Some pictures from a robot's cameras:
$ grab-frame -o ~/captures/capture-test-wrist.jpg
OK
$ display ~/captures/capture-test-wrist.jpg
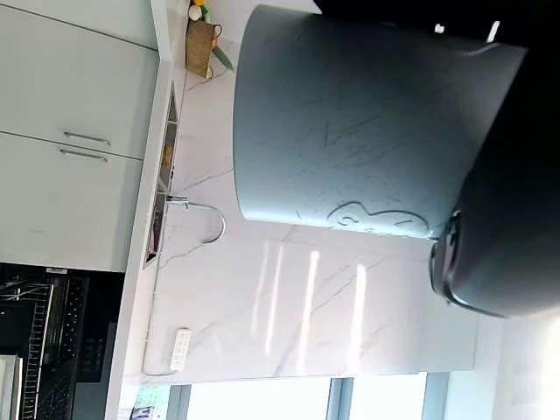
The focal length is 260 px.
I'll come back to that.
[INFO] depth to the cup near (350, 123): 5.5 cm.
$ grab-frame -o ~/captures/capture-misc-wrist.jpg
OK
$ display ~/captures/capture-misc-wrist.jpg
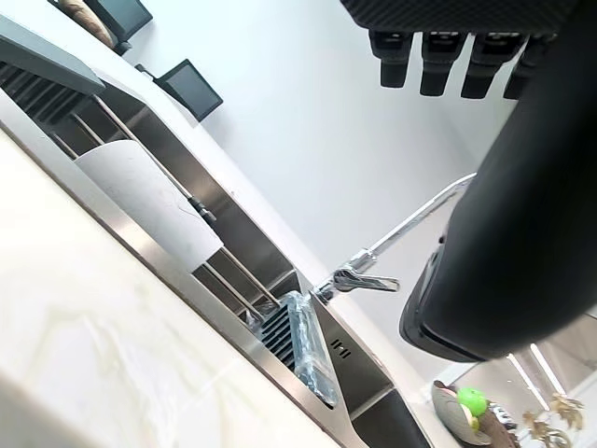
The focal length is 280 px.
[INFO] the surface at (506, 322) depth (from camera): 9.0 cm.
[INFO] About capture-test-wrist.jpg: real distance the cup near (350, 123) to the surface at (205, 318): 126.8 cm.
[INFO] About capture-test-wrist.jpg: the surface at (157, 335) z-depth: 112.3 cm.
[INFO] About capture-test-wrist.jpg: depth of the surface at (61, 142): 78.7 cm.
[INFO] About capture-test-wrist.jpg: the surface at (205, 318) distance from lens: 117.0 cm.
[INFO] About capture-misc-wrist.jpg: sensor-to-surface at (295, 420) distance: 8.8 cm.
